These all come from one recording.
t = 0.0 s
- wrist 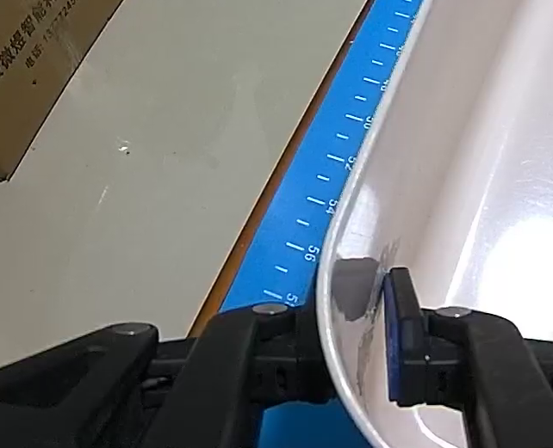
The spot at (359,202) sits 11 cm from the camera.
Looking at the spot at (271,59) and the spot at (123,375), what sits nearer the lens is the spot at (123,375).
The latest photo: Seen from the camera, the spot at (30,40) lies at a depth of 75 cm.
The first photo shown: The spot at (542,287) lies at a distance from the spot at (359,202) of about 13 cm.
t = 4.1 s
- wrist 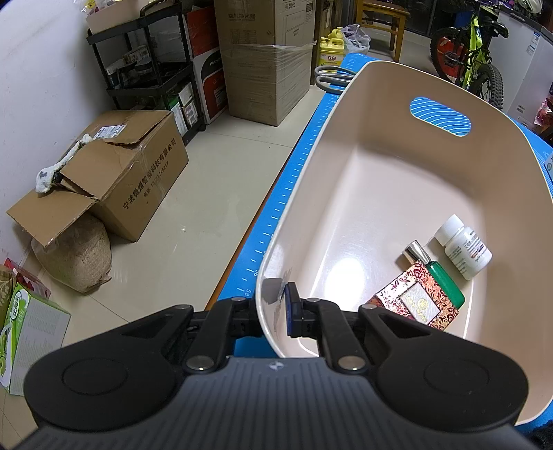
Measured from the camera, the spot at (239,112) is 105 cm away.
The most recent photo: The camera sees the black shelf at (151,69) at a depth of 70 cm.
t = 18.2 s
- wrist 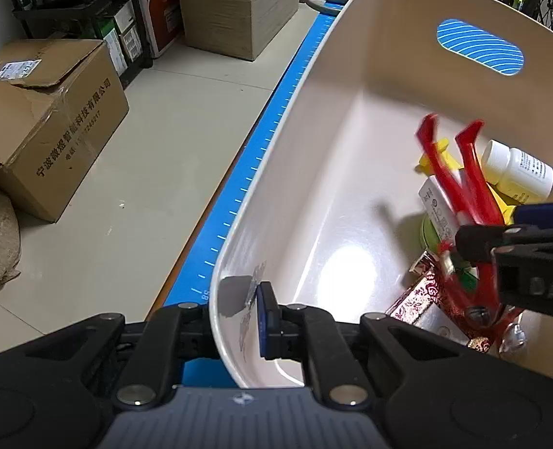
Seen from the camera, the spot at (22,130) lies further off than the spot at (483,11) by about 34 cm.
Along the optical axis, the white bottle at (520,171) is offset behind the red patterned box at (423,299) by 3 cm.
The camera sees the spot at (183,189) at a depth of 79 cm.
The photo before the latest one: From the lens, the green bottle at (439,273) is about 18 cm away.
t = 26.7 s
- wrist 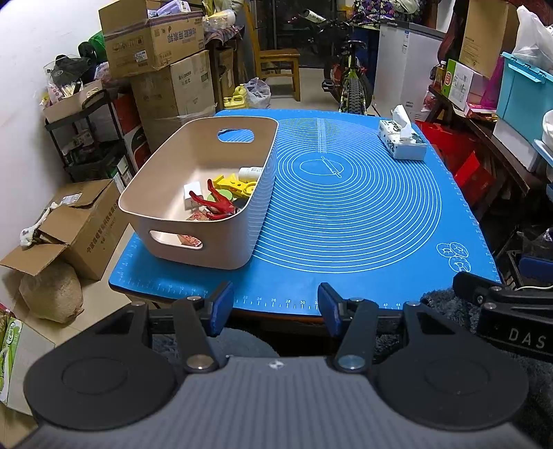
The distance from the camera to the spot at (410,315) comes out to 8 cm.
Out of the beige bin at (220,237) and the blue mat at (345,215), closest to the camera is the beige bin.
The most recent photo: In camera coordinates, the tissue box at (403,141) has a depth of 56 cm.
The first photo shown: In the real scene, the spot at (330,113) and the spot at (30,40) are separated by 64 cm, point to point.
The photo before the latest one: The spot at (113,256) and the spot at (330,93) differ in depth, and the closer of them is the spot at (330,93).
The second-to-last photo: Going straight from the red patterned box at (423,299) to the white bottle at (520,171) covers 13 cm.
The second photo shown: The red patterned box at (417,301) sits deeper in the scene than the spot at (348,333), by 10 cm.
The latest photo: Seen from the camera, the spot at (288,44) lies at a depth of 267 cm.
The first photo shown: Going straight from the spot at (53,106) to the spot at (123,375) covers 84 cm.
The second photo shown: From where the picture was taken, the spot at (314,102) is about 114 cm away.
